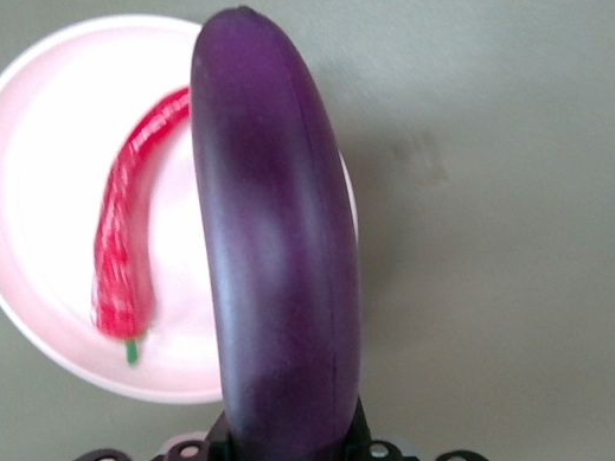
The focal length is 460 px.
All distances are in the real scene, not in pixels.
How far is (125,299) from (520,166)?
0.732 feet

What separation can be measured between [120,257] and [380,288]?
143mm

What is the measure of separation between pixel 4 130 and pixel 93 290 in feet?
0.302

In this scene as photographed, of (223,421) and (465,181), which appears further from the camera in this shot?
(465,181)

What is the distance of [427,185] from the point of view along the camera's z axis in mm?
245

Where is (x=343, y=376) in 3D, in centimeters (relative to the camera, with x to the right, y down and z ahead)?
(0.8, 3.2, 9.9)

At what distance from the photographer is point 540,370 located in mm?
269

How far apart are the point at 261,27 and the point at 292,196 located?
38mm

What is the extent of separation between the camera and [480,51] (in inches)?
8.92

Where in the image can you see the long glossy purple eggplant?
[277, 273]

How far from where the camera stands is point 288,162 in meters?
0.087

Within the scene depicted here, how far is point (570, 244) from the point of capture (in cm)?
24.8

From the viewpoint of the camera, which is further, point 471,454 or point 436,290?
point 436,290

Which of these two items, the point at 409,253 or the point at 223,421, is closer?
the point at 223,421

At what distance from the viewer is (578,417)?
0.275 meters

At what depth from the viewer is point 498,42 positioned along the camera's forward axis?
225 mm

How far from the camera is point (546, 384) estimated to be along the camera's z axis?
0.271 metres

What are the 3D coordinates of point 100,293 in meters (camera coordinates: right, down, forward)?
(-0.111, 0.034, 0.248)
